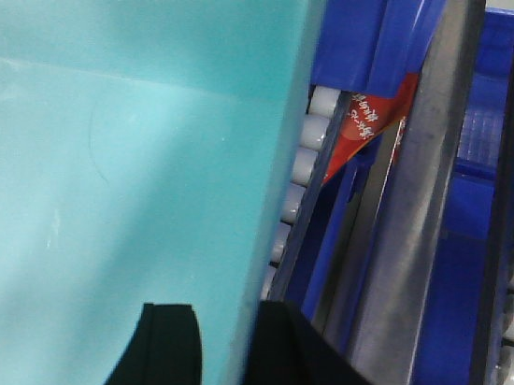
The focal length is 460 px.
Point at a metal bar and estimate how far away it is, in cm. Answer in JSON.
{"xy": [381, 352], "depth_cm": 28.0}
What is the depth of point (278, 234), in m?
0.37
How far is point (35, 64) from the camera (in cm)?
23.5
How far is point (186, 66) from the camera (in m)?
0.22
